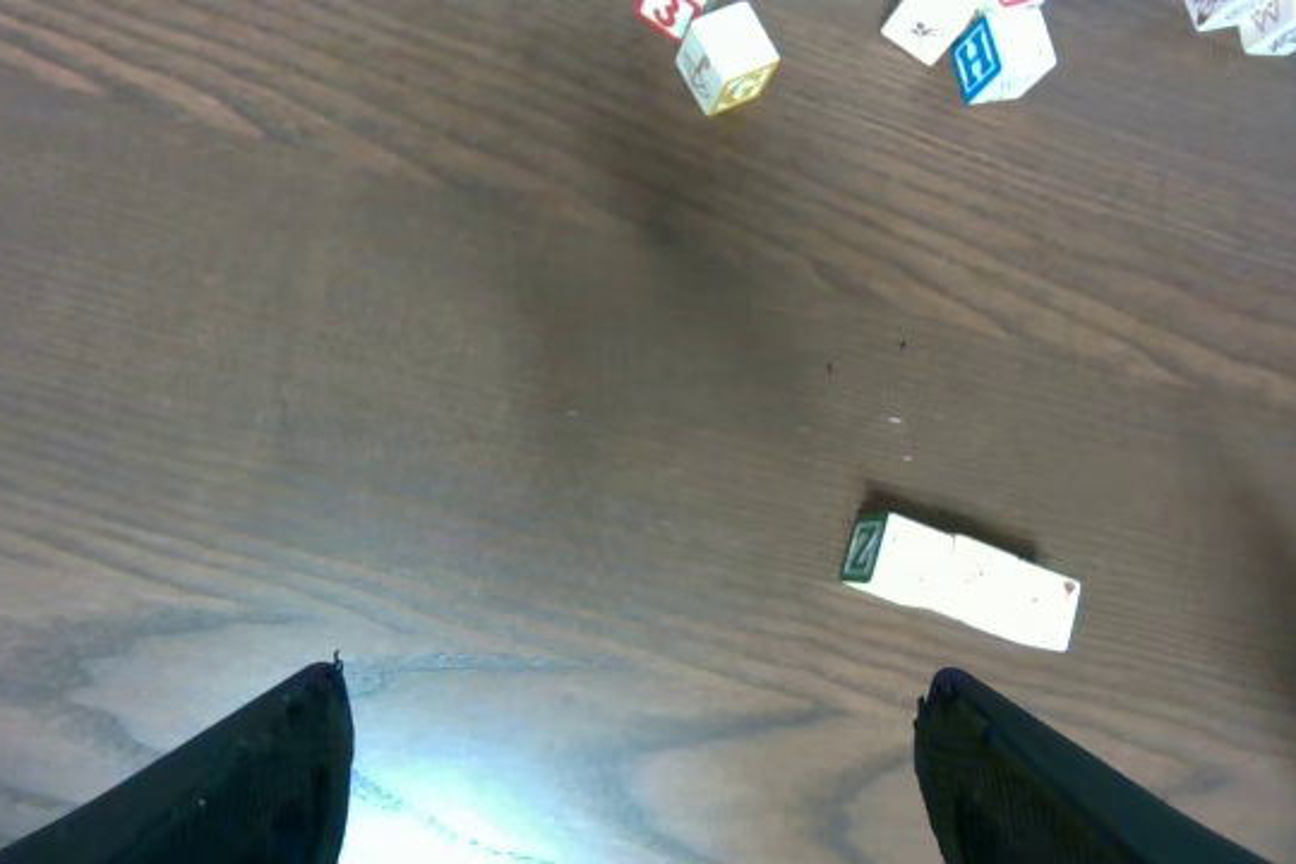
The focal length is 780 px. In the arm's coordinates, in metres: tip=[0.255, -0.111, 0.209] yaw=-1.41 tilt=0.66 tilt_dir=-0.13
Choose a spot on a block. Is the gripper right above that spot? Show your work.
Block: pixel (1002, 51)
Where the gripper would land: (512, 612)
Gap right in the picture ~ 0.209 m
Gap up in the picture ~ 0.251 m
Picture right, in the arm's axes = (cos(yaw), sin(yaw)) = (cos(-1.41), sin(-1.41)) = (0.160, -0.987)
Picture up, in the arm's axes = (-sin(yaw), cos(yaw)) = (0.987, 0.160)
Move = gap right * picture right + gap up * picture up = 0.209 * (0.160, -0.987) + 0.251 * (0.987, 0.160) = (0.281, -0.166) m
Target = tip + move = (0.255, -0.111) + (0.281, -0.166) = (0.536, -0.277) m
Length of the move = sqrt(0.281**2 + (-0.166)**2) = 0.326 m
Lined up (within 0.02 m)? 0.326 >= 0.02, so no
